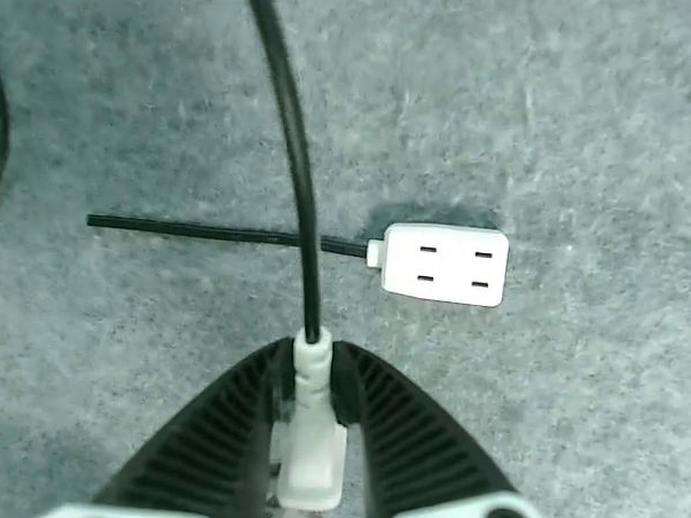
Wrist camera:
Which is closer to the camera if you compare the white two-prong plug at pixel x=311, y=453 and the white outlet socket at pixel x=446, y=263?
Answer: the white two-prong plug
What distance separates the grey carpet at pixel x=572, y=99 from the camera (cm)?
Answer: 20.3 centimeters
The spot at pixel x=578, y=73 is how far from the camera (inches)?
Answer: 7.9 inches
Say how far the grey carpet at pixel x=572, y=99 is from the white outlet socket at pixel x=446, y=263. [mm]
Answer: 81 millimeters
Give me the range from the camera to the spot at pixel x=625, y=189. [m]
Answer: 0.205 meters
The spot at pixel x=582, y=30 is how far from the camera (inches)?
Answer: 7.8 inches
